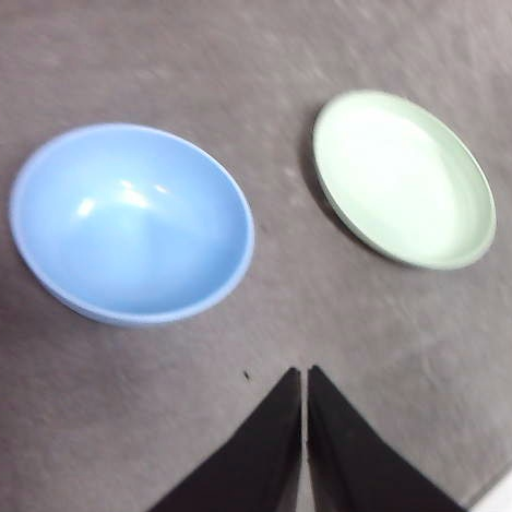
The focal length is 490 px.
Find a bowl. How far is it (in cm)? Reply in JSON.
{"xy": [131, 222], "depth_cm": 34.0}
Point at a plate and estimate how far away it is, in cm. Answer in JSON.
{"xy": [405, 178], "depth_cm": 49.9}
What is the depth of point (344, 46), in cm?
56.7
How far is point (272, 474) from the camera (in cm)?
7.8
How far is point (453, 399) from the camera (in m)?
0.400
